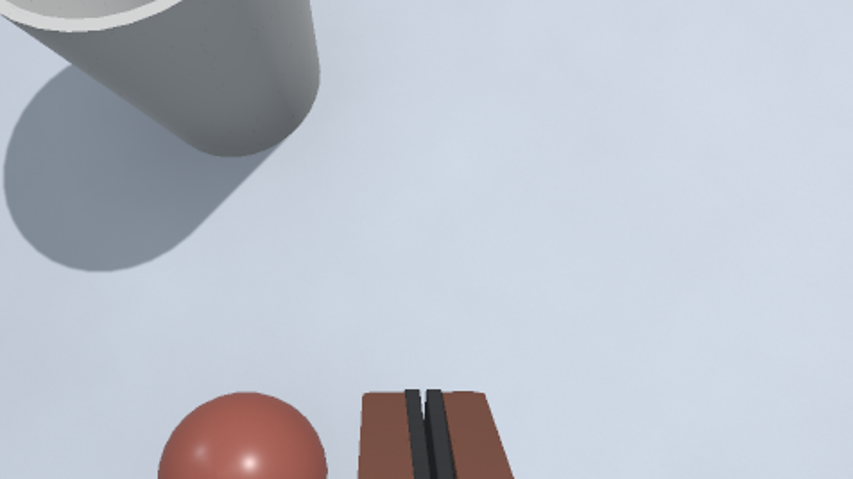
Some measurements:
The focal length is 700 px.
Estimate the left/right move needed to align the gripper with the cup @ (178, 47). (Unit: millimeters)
left: 48
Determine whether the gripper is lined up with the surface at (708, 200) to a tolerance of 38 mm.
No
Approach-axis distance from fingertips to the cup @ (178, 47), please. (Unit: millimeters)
84
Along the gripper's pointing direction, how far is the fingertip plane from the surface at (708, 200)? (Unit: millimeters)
103
